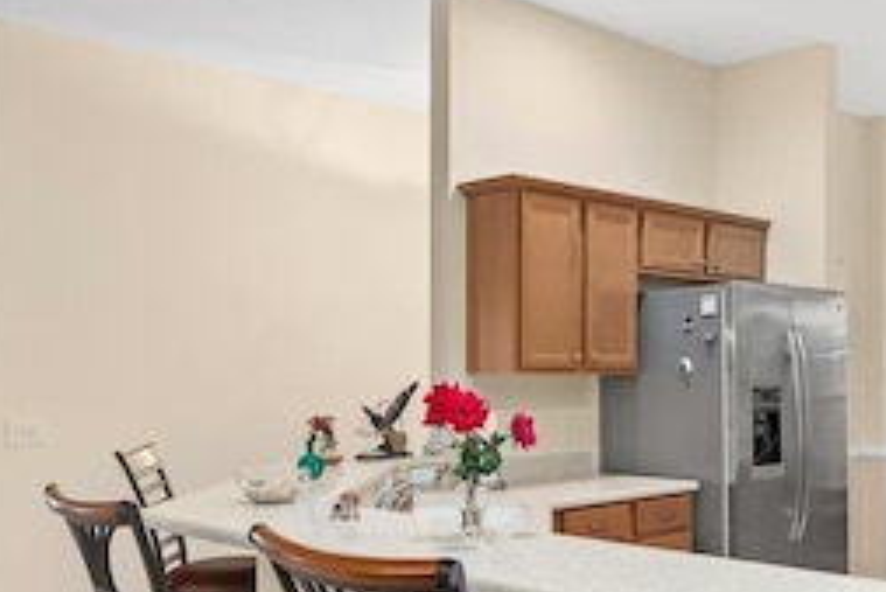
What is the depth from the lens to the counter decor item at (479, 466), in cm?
230.5
